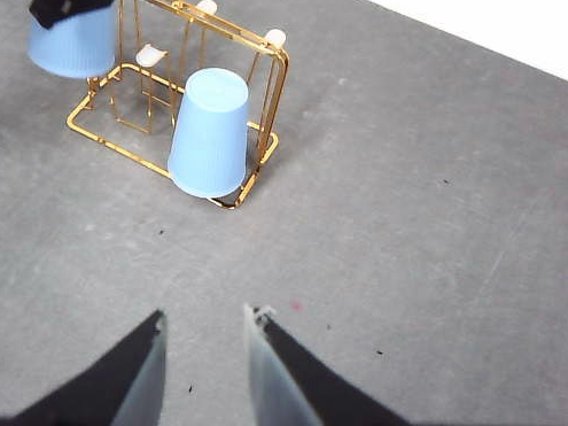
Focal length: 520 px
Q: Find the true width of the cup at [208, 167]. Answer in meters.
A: About 0.067 m across.
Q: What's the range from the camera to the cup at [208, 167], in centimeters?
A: Looks like 49.0 cm.
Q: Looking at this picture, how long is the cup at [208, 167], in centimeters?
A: Estimated 12.5 cm.
